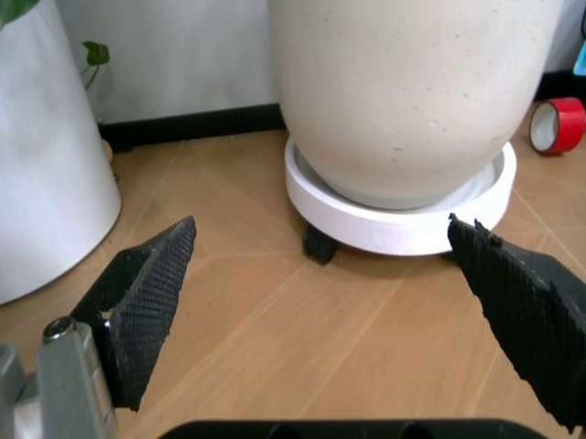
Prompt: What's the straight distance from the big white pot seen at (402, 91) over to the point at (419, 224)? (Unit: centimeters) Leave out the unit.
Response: 14

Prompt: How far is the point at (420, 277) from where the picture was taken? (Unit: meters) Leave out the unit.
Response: 0.47

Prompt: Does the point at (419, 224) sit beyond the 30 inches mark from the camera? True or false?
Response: False

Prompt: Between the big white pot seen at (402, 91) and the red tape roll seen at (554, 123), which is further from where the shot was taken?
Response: red tape roll

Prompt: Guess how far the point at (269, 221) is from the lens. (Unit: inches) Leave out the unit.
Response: 24

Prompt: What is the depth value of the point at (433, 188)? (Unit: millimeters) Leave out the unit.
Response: 400

